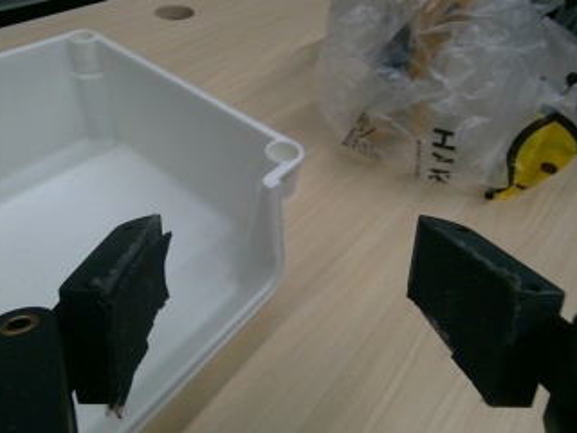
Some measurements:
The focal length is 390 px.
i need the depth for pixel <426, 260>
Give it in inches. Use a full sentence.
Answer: In this image, the depth of pixel <426, 260> is roughly 3.8 in.
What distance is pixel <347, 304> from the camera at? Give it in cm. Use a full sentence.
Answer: The distance between the lens and pixel <347, 304> is 23.4 cm.
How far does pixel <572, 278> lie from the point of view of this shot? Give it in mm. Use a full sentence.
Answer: The distance from the camera to pixel <572, 278> is 273 mm.
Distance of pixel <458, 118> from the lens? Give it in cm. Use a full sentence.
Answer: The depth of pixel <458, 118> is 27.0 cm.
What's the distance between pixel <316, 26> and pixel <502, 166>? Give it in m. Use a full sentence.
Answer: A straight line from pixel <316, 26> to pixel <502, 166> would be 0.322 m long.
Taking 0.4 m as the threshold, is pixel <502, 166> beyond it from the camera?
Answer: No
